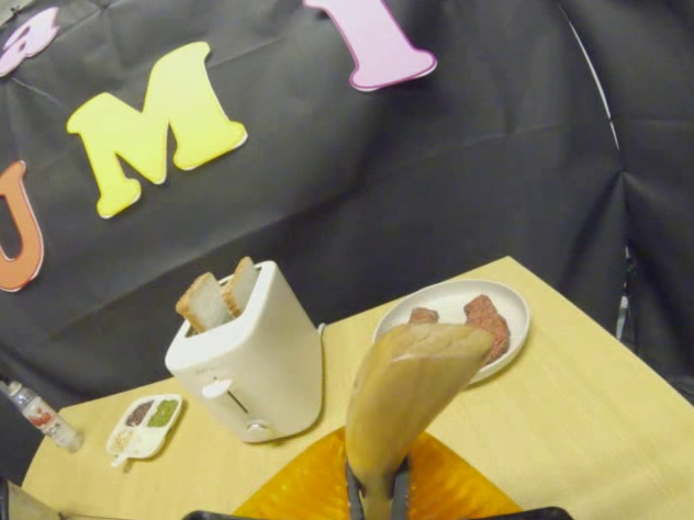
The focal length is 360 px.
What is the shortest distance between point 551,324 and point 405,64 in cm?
54.8

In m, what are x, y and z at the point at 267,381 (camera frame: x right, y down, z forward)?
(-0.083, 0.138, 0.334)

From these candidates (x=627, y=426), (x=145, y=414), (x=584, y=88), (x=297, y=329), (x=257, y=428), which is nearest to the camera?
(x=627, y=426)

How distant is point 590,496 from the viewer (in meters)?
0.160

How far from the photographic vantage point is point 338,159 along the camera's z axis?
1.987 feet

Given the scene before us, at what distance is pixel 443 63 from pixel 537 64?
209 millimetres

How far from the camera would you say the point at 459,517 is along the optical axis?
67 millimetres

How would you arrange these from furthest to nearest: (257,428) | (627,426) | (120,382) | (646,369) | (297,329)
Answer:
(120,382), (297,329), (257,428), (646,369), (627,426)

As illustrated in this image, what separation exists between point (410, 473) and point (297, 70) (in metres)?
0.674

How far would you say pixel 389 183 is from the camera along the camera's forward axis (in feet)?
2.036

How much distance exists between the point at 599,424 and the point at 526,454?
7.5 centimetres

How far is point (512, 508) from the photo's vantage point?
67mm

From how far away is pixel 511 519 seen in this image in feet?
0.181

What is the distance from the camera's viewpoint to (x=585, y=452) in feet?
0.658

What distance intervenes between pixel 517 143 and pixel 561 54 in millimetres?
286

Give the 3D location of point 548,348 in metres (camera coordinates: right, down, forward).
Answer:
(0.224, 0.108, 0.335)

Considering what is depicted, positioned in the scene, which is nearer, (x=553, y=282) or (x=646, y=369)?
(x=646, y=369)

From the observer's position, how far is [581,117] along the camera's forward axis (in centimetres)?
57.0

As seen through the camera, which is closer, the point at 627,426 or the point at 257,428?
the point at 627,426

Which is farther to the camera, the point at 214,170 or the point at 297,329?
the point at 214,170

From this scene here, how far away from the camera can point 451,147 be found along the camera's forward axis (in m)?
0.600

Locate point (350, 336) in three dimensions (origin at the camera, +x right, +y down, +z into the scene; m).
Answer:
(0.005, 0.130, 0.519)

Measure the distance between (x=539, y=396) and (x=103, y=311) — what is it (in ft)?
2.715
